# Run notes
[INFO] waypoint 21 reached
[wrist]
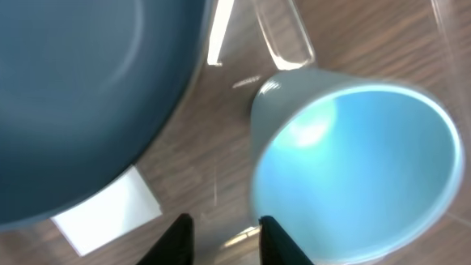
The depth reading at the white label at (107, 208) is 18.8 cm.
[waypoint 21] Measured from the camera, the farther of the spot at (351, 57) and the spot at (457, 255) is the spot at (457, 255).
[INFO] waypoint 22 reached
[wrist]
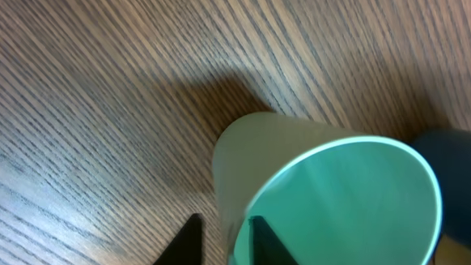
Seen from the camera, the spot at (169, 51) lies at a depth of 13.5 cm.
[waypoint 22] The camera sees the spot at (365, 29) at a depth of 16.1 cm.
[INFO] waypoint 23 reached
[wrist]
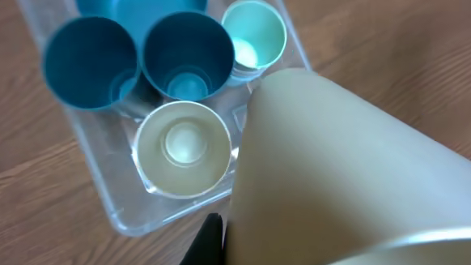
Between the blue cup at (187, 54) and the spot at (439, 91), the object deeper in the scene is the spot at (439, 91).
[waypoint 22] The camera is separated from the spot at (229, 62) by 14.4 cm.
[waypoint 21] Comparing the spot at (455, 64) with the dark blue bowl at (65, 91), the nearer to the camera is the dark blue bowl at (65, 91).
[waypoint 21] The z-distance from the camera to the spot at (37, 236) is 19.0 cm.
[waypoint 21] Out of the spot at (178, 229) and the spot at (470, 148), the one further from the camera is the spot at (470, 148).
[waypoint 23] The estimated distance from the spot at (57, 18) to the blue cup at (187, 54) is 22.9 cm.
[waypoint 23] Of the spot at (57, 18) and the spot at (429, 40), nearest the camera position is the spot at (57, 18).
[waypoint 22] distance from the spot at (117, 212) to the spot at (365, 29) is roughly 18.3 cm
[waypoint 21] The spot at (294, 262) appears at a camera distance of 6.2 cm.
